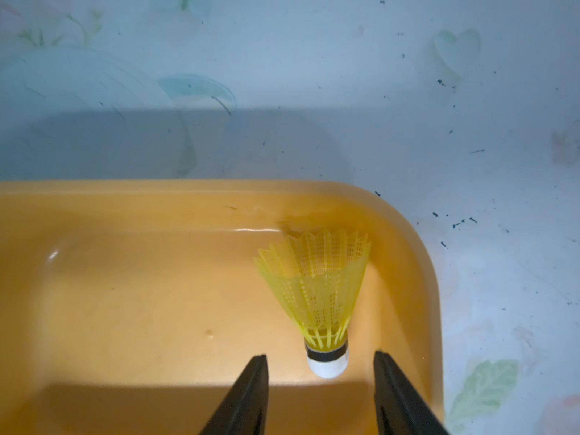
> what is distance of pixel (184, 411) to the camera
Answer in a sentence.
The picture puts pixel (184, 411) at a depth of 16.5 cm.
> what is distance of pixel (121, 377) to the camera
Answer in a sentence.
The picture puts pixel (121, 377) at a depth of 17.1 cm.
> what is distance of pixel (164, 91) to the camera
Answer in a sentence.
The picture puts pixel (164, 91) at a depth of 18.7 cm.
> what is distance of pixel (365, 25) to the camera
Answer in a sentence.
The picture puts pixel (365, 25) at a depth of 17.6 cm.
